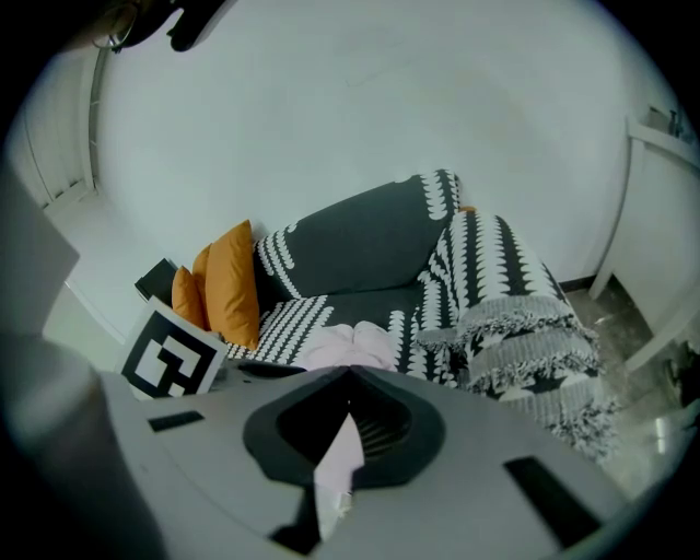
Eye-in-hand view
Tell me how far into the scene the cloth seen at (350,346) sits, measured from the camera.
[A] 32.7 cm [B] 124.4 cm [C] 63.8 cm
[A] 32.7 cm
If I drew a straight line from the point at (298,255) to the seat seen at (294,317), how long would it be?
[A] 25.1 cm [B] 53.4 cm
[A] 25.1 cm
Please tell me the depth of the seat seen at (294,317) as seen from the camera.
[A] 12.5 cm [B] 37.2 cm [C] 64.2 cm [D] 21.6 cm
[C] 64.2 cm
How far into the scene is the point at (336,222), counting from the camera?
[A] 31.9 cm [B] 50.4 cm [C] 125.8 cm [D] 79.6 cm
[B] 50.4 cm
How far from the camera would you say the point at (298,255) is?
[A] 117.8 cm [B] 30.6 cm [C] 60.1 cm
[C] 60.1 cm
